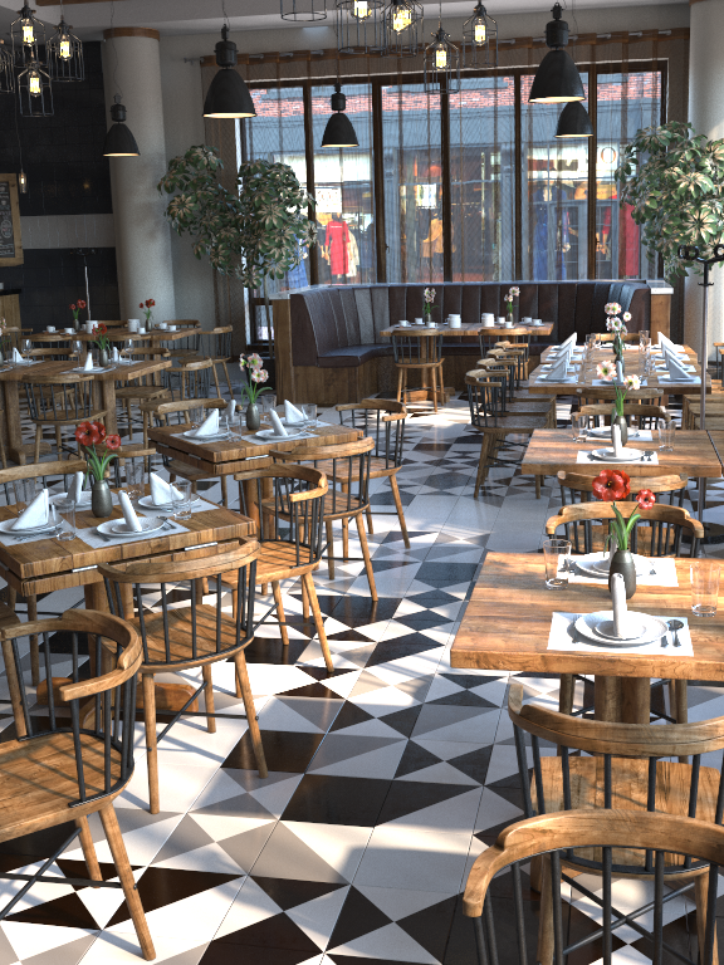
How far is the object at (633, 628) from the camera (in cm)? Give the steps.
Edges: (550, 628), (689, 633)
Real span ≈ 35.3 cm
Span in pixels = √((689 − 550)² + (633 − 628)²) = 139 px
Focal length ≈ 1110 px
Distance from the camera = focal length × real span / span in pixels = 1110 × 35.3 / 139 = 281.9 cm
